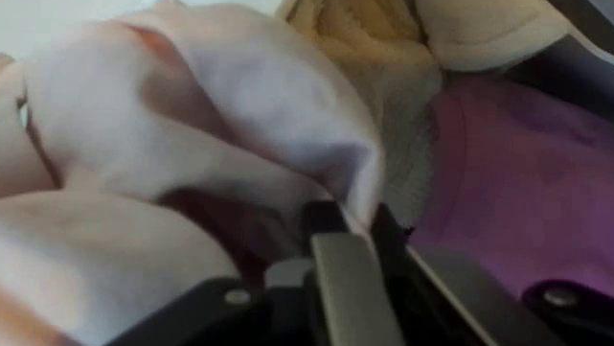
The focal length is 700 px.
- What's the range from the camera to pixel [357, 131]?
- 0.159 m.
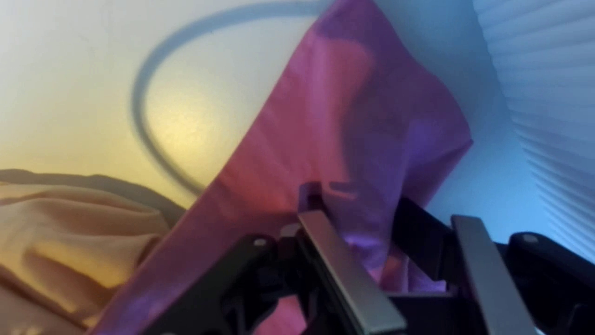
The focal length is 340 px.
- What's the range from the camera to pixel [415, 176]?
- 0.158 m.
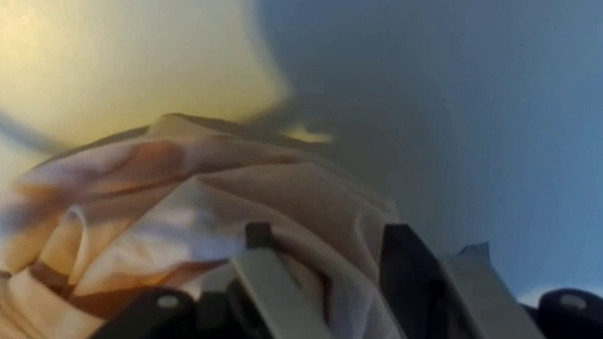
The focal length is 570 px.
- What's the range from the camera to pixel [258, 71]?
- 0.222 m.
